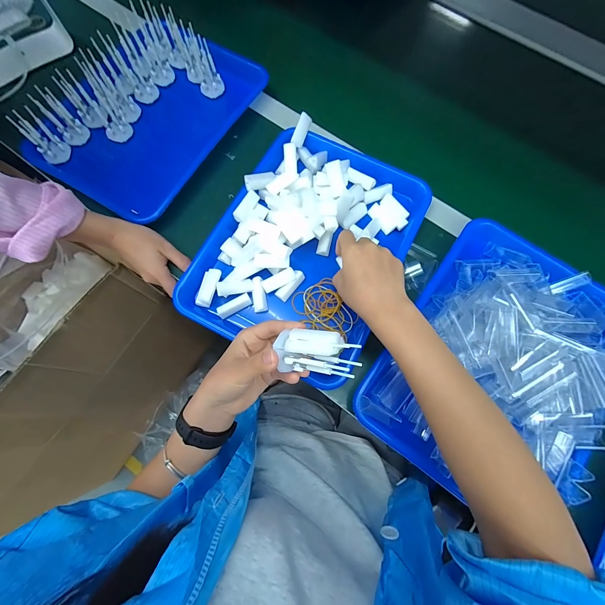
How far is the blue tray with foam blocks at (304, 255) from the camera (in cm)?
40.6
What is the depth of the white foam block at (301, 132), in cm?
44.2
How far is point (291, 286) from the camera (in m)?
0.39
